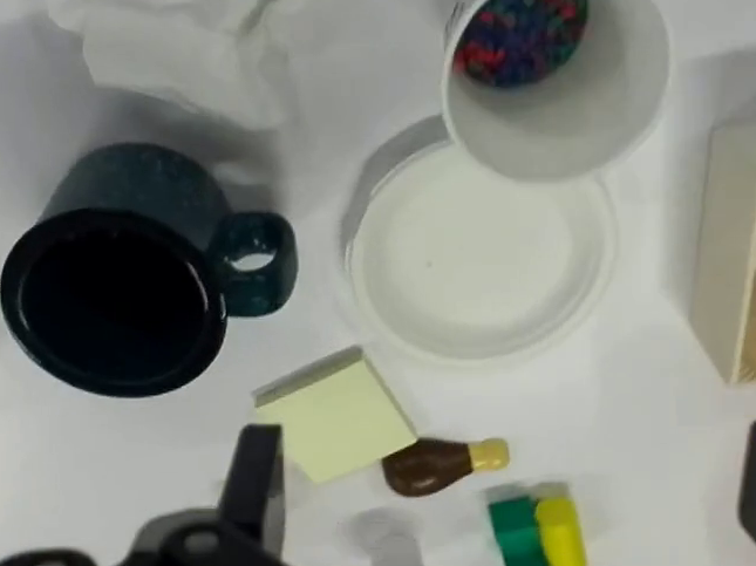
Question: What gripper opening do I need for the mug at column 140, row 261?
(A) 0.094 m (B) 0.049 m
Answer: (A) 0.094 m

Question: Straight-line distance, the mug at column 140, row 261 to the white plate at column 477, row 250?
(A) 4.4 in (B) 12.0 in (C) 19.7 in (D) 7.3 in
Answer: (D) 7.3 in

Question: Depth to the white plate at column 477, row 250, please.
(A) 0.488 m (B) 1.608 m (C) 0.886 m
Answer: (A) 0.488 m

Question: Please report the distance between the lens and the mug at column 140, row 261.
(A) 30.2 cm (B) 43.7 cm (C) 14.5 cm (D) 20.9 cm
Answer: (B) 43.7 cm

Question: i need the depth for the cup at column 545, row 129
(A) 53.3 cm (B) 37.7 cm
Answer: (B) 37.7 cm

